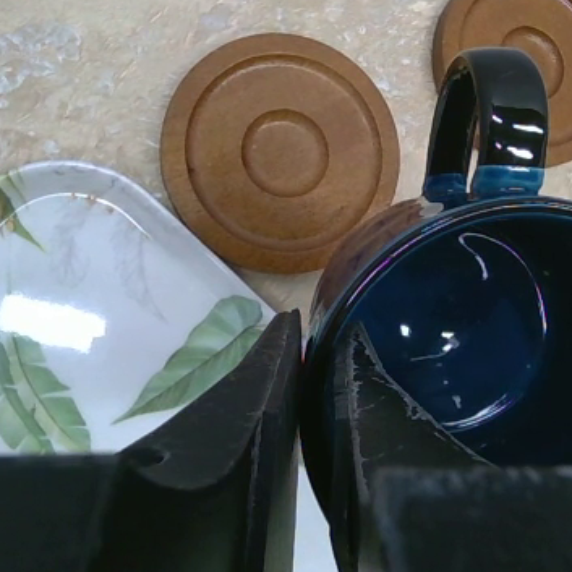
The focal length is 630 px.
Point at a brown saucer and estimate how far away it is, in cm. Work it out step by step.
Pixel: (281, 154)
Edge pixels: (191, 229), (360, 68)
Span in the image = √((360 − 191)² + (229 − 68)²) = 233 px
Actual span ≈ 10.8 cm
Distance from the camera = focal length × actual span / span in the image = 630 × 10.8 / 233 = 29.2 cm
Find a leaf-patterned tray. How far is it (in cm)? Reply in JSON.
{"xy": [60, 315], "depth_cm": 25.6}
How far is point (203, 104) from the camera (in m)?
0.276
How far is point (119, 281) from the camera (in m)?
0.264
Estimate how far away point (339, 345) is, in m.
0.121
